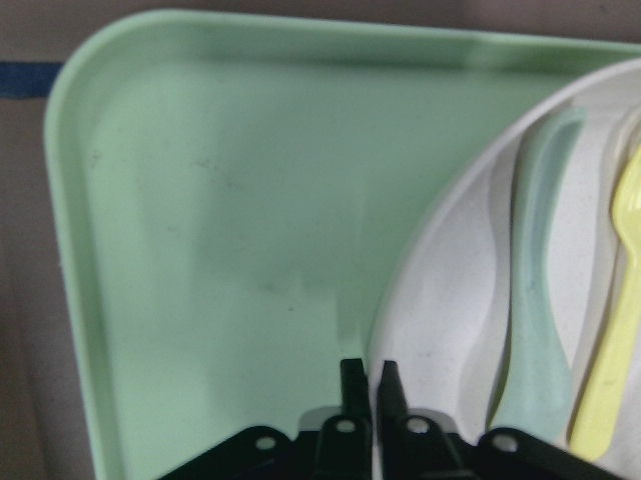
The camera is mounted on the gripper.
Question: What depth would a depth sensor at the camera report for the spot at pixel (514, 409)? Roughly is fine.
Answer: ~18 centimetres

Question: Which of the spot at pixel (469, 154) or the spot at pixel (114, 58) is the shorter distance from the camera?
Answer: the spot at pixel (114, 58)

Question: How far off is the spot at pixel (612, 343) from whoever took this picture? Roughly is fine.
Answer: ~19 centimetres

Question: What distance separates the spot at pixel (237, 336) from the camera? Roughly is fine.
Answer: ~16 centimetres

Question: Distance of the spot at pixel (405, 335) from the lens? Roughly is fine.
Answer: ~16 centimetres

